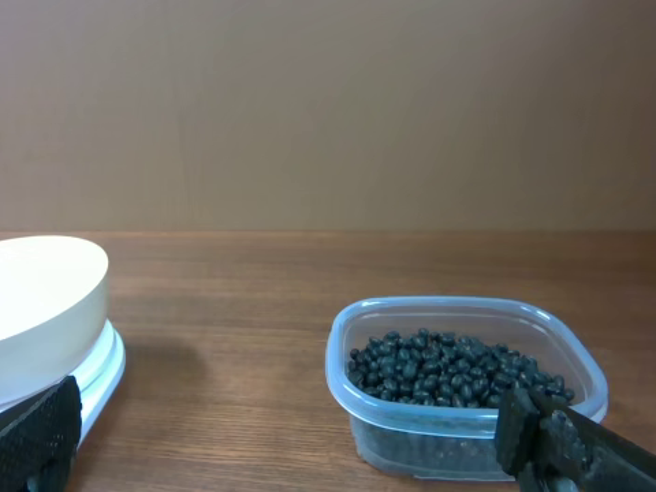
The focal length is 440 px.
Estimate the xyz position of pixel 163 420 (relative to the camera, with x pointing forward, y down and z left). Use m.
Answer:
(0.325, 0.132, 0.125)

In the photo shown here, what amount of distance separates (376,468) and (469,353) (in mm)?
98

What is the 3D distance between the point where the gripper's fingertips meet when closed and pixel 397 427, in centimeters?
16.7

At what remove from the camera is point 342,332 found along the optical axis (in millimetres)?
310

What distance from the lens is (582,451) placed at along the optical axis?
0.243ft

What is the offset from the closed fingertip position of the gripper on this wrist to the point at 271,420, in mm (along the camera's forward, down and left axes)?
(233, 95, 36)

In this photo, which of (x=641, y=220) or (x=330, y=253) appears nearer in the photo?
(x=330, y=253)

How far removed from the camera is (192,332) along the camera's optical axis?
1.382ft

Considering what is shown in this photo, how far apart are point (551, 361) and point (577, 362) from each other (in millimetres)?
24

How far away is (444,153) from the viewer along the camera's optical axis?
0.580 meters

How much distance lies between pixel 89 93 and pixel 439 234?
50.2 cm

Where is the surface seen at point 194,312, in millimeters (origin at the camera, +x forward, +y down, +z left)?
(452, 69, 139)

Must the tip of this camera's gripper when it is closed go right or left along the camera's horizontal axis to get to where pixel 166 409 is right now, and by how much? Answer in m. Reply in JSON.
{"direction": "left", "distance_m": 0.119}

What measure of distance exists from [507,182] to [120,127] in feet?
1.697

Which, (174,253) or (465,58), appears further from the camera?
(174,253)

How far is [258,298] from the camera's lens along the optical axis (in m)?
0.477

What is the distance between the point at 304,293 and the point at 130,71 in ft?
1.175

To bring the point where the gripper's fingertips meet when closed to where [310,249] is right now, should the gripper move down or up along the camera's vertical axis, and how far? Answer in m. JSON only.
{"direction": "up", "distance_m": 0.030}

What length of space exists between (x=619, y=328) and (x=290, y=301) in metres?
0.314

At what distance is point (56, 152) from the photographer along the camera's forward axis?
0.593 metres

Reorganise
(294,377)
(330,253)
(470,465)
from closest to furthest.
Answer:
(470,465), (294,377), (330,253)

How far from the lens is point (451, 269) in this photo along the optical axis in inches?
20.90

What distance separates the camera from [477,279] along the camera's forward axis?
0.511 metres

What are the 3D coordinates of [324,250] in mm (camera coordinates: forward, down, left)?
(577, 6, 6)

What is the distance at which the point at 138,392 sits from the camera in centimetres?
34.9

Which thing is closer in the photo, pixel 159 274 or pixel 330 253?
pixel 159 274

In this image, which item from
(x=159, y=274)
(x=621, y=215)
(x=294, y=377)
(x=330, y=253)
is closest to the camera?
(x=294, y=377)
